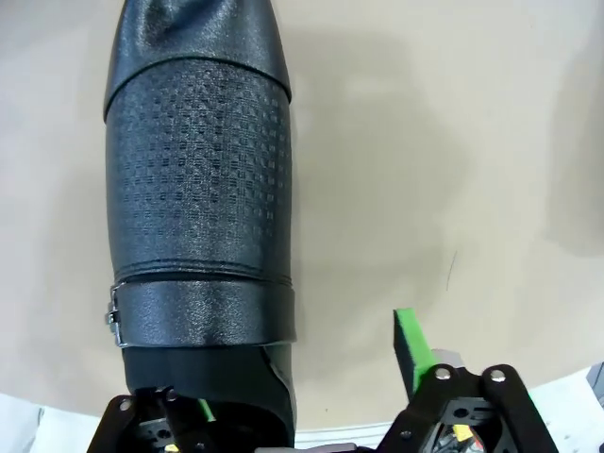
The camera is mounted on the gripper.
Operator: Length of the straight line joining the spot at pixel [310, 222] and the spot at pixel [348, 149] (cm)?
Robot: 4.4 centimetres.
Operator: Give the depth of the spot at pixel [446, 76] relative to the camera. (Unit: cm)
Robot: 15.3 centimetres.
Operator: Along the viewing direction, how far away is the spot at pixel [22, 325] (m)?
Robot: 0.211 metres.
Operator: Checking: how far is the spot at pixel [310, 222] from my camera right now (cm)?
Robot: 18.4 centimetres.
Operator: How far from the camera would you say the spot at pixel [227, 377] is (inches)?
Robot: 3.9 inches.
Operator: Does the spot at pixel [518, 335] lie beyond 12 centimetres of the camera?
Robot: Yep.
